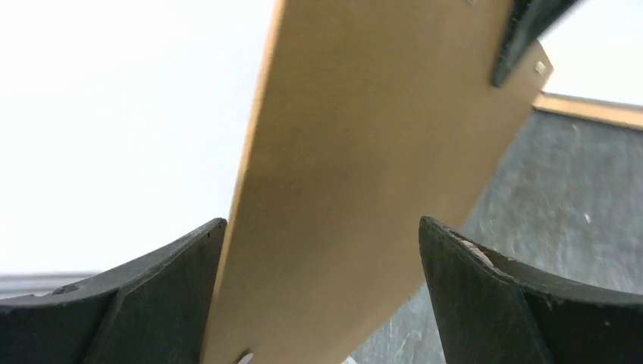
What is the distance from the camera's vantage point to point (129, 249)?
2.107ft

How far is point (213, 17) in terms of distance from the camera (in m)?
0.584

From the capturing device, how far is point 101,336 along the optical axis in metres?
0.065

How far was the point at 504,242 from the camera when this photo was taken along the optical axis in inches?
16.49

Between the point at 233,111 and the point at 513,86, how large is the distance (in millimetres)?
536

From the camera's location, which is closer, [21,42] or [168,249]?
[168,249]

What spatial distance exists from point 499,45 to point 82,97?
1.938 ft

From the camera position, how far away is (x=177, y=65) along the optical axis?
57.7 cm

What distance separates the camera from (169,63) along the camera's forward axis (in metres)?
0.570

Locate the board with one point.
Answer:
(364, 152)

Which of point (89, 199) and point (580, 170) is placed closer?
point (580, 170)

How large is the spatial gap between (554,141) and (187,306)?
0.443 m

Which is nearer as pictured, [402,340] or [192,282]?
[192,282]

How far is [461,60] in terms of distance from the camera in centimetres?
16.3

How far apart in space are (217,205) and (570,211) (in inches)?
24.71

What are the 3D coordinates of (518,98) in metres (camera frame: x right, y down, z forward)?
(0.165, -0.072, 0.280)

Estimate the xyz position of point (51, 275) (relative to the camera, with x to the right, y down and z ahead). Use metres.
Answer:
(-0.485, 0.163, 0.570)

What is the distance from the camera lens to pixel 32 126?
1.615ft
